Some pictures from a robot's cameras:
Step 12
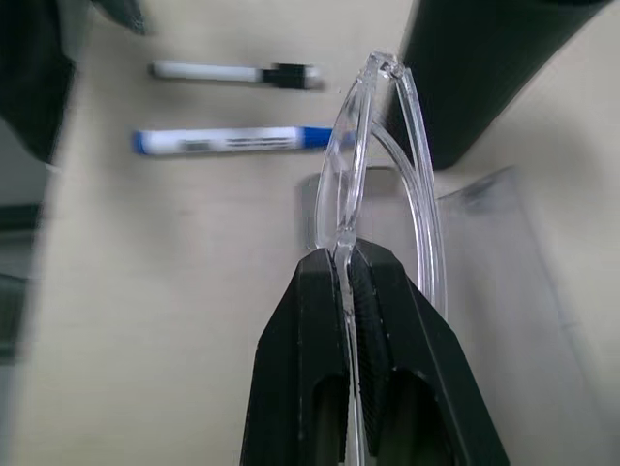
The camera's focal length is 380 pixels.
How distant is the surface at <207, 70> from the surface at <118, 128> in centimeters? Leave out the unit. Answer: 6.6
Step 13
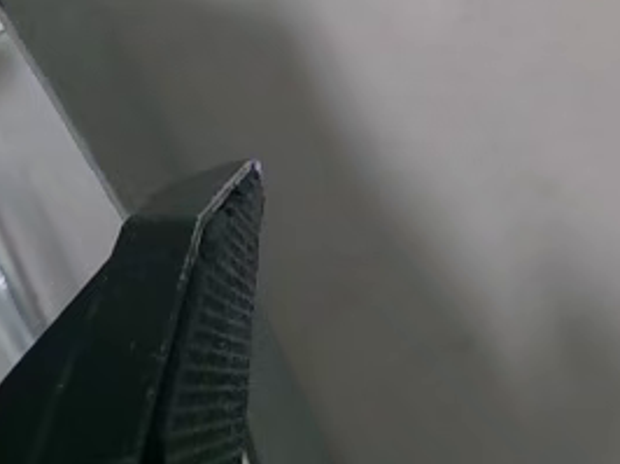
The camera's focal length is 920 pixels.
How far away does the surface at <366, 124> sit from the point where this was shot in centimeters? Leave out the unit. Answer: 15.4
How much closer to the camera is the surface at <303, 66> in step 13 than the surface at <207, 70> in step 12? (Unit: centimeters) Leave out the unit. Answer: 8.3
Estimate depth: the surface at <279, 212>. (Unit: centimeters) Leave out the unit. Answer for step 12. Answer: 20.5
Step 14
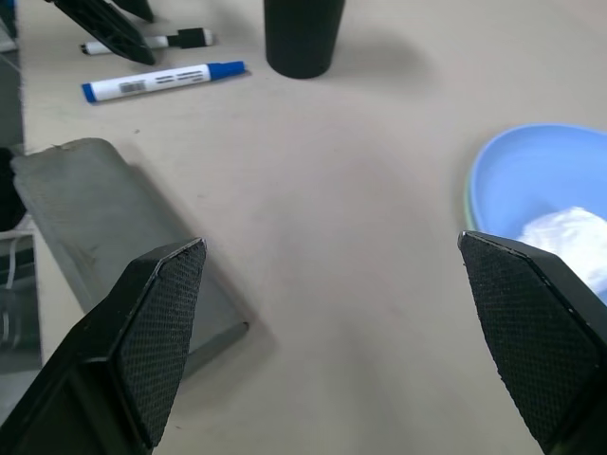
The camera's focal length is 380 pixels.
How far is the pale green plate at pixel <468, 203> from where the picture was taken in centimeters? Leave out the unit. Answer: 23.9
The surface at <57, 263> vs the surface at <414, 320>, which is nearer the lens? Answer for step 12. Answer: surface at <414, 320>
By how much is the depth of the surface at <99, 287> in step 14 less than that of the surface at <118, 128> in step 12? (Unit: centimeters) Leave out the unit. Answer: 4.7
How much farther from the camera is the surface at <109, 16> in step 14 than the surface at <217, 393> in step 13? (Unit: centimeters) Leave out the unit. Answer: 17.6
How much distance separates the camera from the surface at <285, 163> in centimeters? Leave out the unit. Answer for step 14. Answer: 26.5
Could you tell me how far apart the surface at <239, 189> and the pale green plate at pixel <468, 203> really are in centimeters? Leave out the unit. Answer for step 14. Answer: 14.9
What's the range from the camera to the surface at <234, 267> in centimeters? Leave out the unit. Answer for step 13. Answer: 9.4
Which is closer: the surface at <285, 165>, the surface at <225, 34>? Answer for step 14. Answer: surface at <285, 165>
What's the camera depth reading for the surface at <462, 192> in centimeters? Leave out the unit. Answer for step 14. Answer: 25.5
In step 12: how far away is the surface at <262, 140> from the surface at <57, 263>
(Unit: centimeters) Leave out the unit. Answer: 12.4
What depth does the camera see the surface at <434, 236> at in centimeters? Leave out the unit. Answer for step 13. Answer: 14.7
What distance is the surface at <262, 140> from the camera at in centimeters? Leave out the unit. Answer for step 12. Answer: 22.2
